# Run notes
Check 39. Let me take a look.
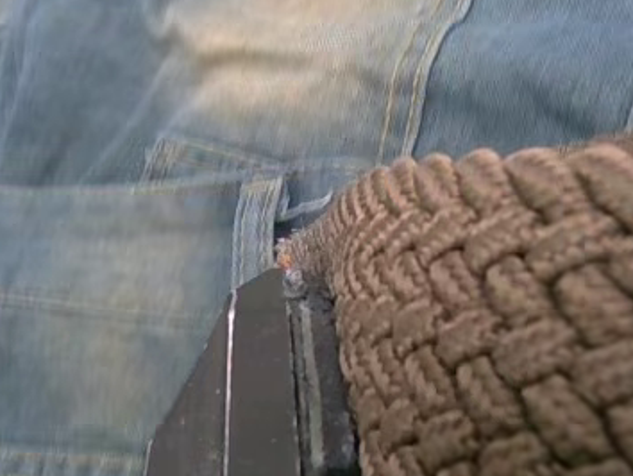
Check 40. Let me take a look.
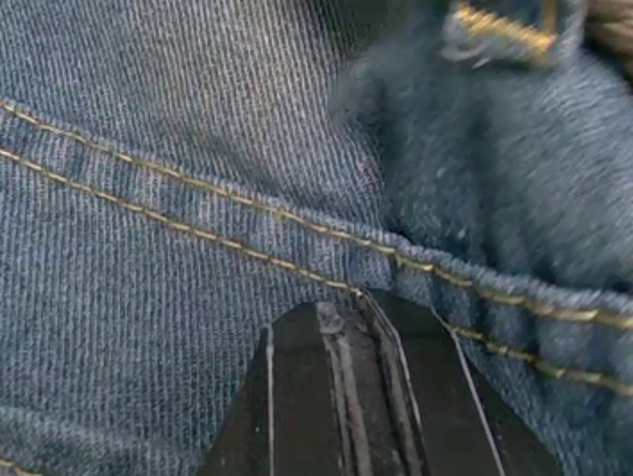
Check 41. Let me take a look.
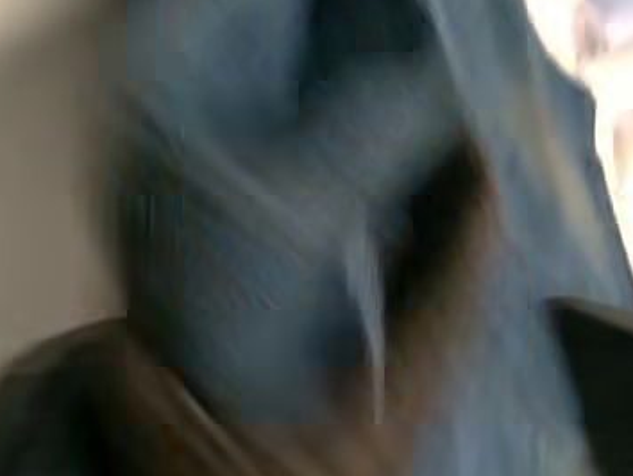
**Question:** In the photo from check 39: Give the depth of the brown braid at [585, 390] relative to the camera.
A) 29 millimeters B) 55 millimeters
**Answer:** B

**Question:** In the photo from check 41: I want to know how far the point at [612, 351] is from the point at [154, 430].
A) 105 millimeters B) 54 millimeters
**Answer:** B

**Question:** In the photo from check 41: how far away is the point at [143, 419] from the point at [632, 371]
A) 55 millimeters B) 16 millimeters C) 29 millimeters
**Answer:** A

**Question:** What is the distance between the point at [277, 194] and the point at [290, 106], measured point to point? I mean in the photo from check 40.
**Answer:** 12 millimeters

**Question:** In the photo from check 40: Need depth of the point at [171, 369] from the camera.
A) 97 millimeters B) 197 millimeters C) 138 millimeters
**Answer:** A

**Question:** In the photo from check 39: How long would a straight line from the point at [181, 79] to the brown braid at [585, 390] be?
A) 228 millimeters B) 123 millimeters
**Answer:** A

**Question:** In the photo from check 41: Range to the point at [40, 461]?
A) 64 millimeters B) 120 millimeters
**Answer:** A

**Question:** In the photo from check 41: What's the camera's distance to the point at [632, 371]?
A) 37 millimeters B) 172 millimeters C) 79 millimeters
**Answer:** C

